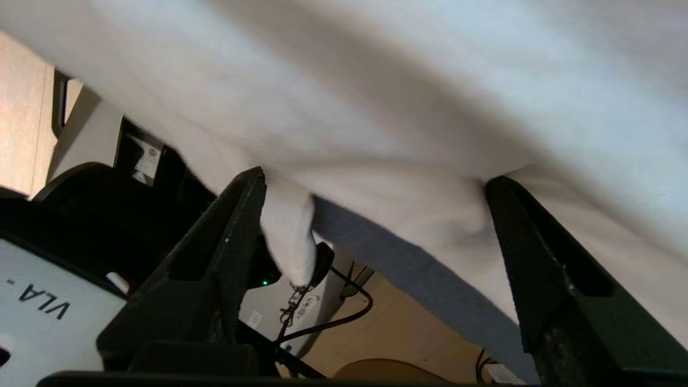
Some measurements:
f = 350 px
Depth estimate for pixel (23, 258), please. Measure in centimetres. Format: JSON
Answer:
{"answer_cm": 25.1}
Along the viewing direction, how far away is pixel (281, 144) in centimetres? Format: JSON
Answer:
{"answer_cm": 11.0}
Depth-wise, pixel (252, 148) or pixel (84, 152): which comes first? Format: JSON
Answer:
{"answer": "pixel (252, 148)"}
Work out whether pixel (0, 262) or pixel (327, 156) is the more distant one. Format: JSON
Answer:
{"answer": "pixel (0, 262)"}
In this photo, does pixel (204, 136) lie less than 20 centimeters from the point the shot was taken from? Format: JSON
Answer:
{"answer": true}
